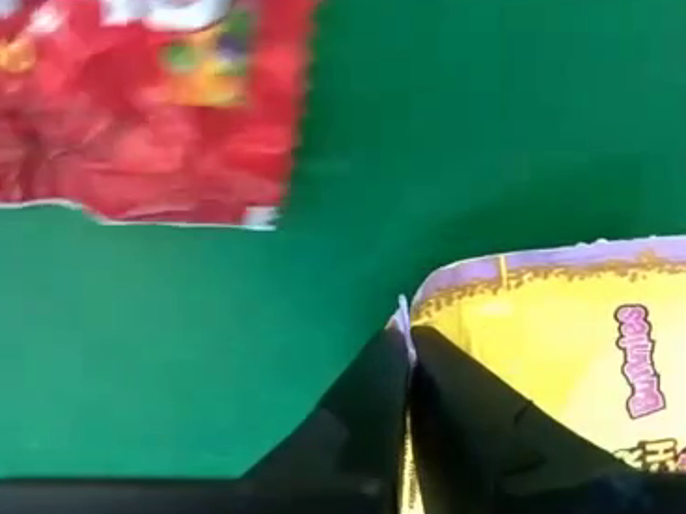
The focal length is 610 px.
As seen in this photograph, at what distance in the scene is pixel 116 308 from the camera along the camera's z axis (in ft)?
0.35

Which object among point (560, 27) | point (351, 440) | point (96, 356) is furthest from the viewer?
point (96, 356)

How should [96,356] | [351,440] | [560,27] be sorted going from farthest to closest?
1. [96,356]
2. [560,27]
3. [351,440]

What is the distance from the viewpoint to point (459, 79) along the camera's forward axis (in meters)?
0.09

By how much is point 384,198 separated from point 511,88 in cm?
2.7

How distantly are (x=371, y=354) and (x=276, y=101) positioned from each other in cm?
4.0

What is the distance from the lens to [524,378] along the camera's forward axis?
0.366 ft

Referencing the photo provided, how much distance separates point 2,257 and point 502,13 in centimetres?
8.8

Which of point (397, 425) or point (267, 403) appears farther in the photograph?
point (267, 403)

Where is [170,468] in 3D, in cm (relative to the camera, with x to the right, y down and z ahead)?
(-3.7, 4.6, 13.1)

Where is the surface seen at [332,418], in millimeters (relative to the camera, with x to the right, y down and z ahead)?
(-1, 19, 70)

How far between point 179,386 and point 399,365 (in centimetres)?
5.3

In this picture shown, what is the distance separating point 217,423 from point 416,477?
50 mm

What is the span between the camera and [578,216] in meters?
0.11

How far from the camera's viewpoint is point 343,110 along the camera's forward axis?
0.09 meters

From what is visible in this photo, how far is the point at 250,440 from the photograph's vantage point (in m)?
0.13

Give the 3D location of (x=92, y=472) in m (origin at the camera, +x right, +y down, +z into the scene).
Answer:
(-0.053, 0.046, 0.129)

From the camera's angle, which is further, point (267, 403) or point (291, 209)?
point (267, 403)

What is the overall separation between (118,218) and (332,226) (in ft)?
0.12

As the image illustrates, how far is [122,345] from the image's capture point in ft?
0.37

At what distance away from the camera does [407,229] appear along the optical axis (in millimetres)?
107

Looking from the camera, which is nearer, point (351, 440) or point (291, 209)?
point (351, 440)

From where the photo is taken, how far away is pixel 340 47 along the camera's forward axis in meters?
0.09
